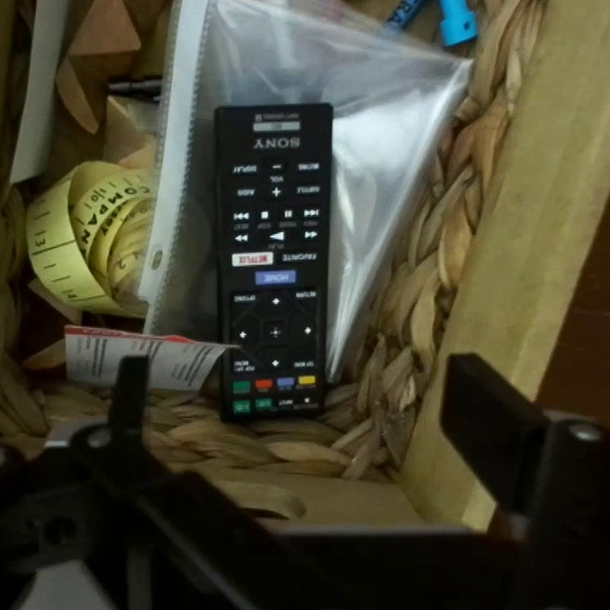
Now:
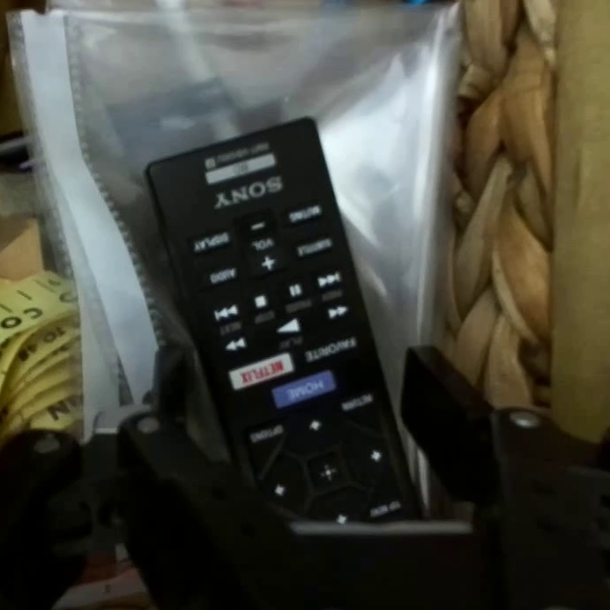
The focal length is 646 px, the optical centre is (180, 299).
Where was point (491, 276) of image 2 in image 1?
[438, 242]
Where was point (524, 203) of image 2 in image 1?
[468, 200]
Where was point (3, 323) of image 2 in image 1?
[128, 202]
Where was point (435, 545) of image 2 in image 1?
on the gripper
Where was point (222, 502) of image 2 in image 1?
on the gripper
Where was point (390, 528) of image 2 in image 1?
on the gripper
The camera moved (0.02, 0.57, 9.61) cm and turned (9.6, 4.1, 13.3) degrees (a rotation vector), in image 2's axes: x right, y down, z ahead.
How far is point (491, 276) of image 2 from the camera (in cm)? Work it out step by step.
Same point in image 1: (438, 242)
Lens distortion: small
Without the rotation = (438, 242) rotated by (-9.6, -4.1, -13.3) degrees = (377, 299)
Shift in x = 377 - 491 = -114 px
Pixels from centre = 377 - 180 = 197 px
Depth = (focal length * move right - pixels from centre * move ahead) / shift = (646 * 0.02 - 197 * 9.61) / (-114) = (12.92 - 1893.17) / (-114) = -1880.25 / (-114) = 16.5 cm
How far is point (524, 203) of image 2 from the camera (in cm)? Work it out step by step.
Same point in image 1: (468, 200)
Lens distortion: small
Without the rotation = (468, 200) rotated by (-9.6, -4.1, -13.3) degrees = (393, 254)
Shift in x = 393 - 524 = -131 px
Pixels from centre = 393 - 180 = 213 px
Depth = (focal length * move right - pixels from centre * move ahead) / shift = (646 * 0.02 - 213 * 9.61) / (-131) = (12.92 - 2046.93) / (-131) = -2034.01 / (-131) = 15.5 cm
